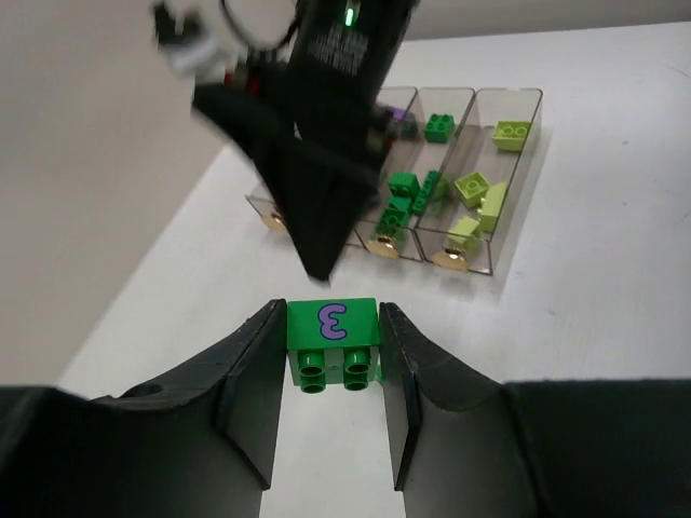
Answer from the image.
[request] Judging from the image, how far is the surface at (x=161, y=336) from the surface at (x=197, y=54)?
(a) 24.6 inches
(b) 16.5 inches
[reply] b
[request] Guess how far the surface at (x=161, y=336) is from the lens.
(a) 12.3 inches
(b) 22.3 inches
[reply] b
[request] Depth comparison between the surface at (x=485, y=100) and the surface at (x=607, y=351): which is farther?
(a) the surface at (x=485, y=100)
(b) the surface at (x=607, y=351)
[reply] a
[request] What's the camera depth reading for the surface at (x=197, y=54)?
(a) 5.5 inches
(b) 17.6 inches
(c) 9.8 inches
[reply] c
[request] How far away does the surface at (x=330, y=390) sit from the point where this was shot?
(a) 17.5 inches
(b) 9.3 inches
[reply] a
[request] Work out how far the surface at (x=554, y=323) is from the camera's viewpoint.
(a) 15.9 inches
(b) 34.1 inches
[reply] a
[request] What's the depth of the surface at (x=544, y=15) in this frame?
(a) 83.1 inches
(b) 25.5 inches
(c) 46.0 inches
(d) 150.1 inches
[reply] b
